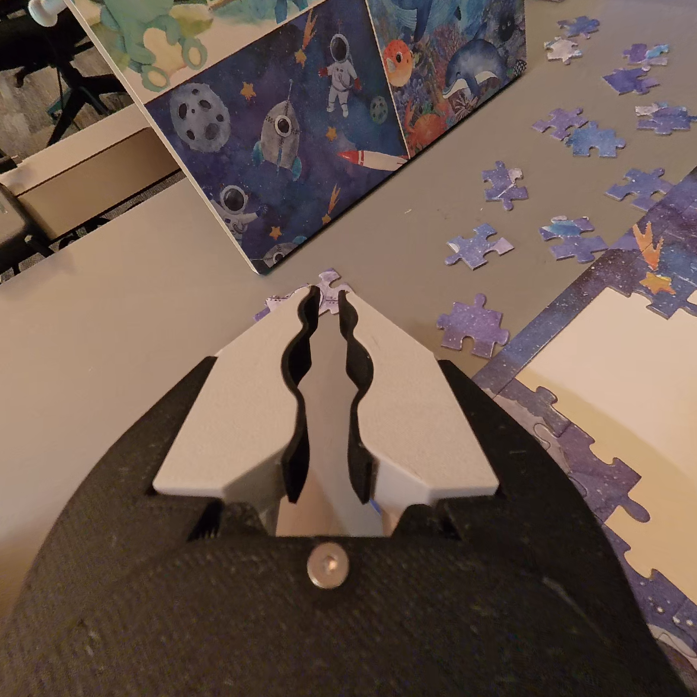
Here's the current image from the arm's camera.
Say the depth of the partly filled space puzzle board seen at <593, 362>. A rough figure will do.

7 inches

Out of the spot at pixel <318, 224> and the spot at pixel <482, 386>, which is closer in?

The spot at pixel <482, 386>

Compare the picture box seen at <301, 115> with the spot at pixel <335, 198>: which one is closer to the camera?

The picture box seen at <301, 115>

